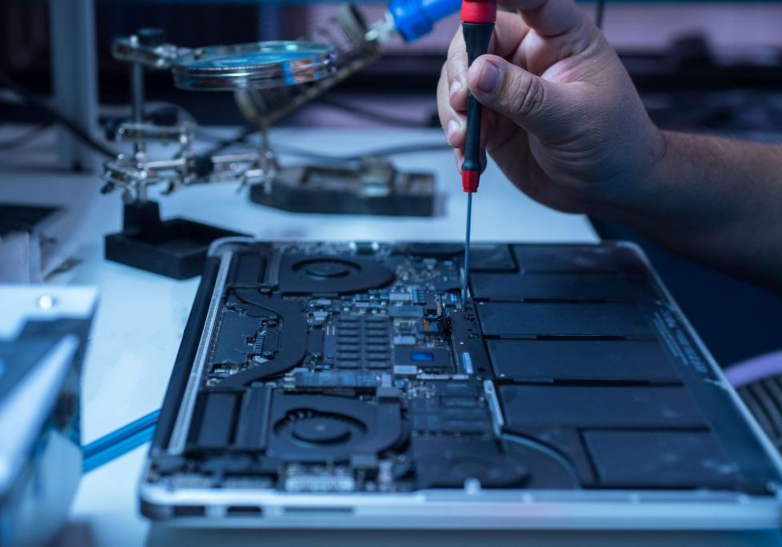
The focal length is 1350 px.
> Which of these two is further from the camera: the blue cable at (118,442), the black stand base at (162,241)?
The black stand base.
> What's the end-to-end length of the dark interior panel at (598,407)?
Approximately 10.3cm.
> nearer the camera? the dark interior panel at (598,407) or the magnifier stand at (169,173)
The dark interior panel.
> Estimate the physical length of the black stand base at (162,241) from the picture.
Approximately 9.6cm.
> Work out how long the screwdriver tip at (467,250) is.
Approximately 7.0cm.
